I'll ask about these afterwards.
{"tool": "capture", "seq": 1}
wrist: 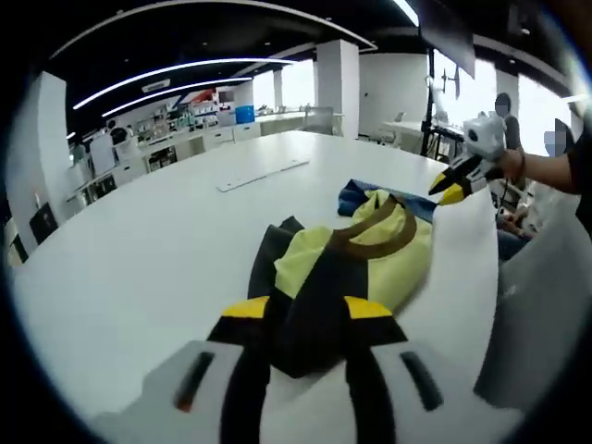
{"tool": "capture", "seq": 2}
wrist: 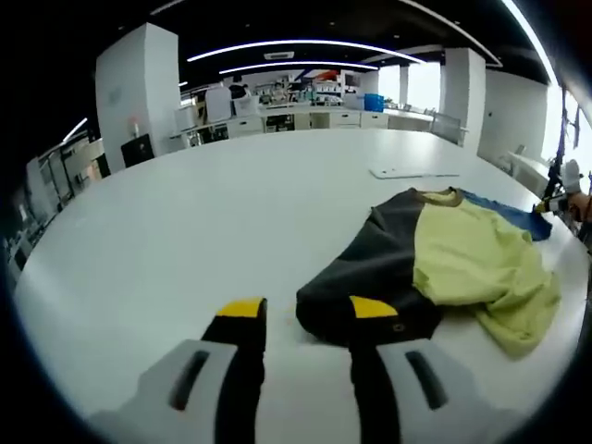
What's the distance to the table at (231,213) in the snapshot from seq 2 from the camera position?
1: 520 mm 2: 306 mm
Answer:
2
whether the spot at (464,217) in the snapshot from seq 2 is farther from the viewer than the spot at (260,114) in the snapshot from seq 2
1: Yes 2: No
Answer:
2
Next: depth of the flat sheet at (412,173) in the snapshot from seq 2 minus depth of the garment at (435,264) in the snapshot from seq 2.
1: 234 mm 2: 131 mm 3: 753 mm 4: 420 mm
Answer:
1
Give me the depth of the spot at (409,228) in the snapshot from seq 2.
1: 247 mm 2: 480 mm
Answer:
1
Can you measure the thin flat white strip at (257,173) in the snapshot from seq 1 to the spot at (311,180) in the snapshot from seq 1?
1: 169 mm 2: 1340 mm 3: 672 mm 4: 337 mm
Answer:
1
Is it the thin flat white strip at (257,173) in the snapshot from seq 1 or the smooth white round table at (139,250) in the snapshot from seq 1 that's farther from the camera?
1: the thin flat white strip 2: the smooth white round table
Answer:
1
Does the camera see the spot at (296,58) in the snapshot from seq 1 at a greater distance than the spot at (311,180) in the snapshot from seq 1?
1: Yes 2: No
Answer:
1
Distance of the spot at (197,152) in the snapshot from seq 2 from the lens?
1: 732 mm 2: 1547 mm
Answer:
1
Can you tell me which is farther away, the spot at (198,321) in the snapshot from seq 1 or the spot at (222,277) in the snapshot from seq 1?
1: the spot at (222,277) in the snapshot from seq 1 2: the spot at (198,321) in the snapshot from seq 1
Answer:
1
